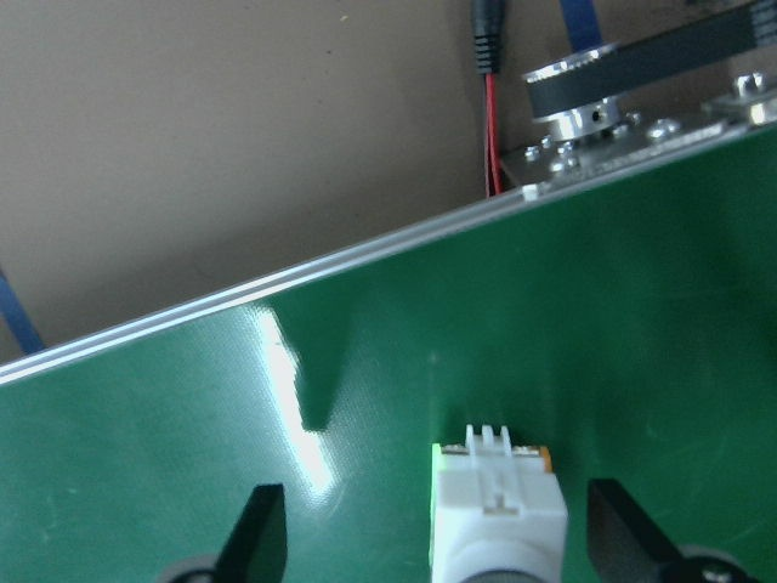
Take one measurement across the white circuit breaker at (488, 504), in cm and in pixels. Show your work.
Actual span ≈ 3.4 cm
Edges: (432, 503), (565, 506)
Span in pixels = sqrt((565 - 432)^2 + (506 - 503)^2) = 133 px
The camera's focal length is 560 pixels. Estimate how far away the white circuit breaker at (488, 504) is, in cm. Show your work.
Distance = focal length * actual span / span in pixels = 560 * 3.4 / 133 = 14.3 cm
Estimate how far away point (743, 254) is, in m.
0.14
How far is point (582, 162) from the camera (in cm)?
14.3
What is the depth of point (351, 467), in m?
0.17
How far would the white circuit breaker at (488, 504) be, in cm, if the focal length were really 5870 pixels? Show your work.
Distance = focal length * actual span / span in pixels = 5870 * 3.4 / 133 = 150.1 cm
